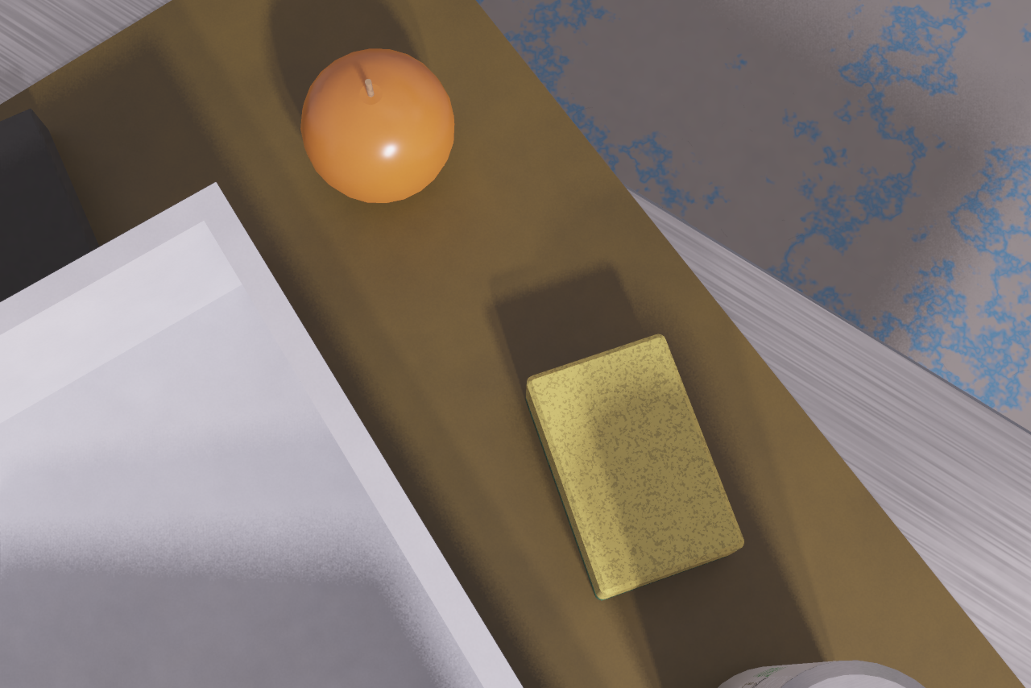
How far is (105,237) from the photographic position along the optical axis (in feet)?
1.723

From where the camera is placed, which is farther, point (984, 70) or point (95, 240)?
point (984, 70)

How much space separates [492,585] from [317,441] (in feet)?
0.296

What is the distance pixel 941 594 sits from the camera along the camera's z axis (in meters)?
0.488

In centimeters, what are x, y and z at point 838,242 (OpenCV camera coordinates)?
(31.9, -10.0, 123.4)

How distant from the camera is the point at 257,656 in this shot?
47.8 centimetres

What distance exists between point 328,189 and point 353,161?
0.050 meters

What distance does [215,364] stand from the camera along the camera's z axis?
0.508 m

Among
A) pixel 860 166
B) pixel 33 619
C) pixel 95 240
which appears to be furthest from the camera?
pixel 860 166

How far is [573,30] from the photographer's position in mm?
1294

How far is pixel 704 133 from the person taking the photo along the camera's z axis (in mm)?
1264

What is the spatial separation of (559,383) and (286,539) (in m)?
0.124

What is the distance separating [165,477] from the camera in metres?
0.496

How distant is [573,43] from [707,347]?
83.7cm

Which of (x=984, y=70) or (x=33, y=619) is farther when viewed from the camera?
(x=984, y=70)

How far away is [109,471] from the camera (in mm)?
496

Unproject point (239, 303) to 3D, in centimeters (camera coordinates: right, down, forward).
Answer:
(-11.4, -1.7, 51.5)
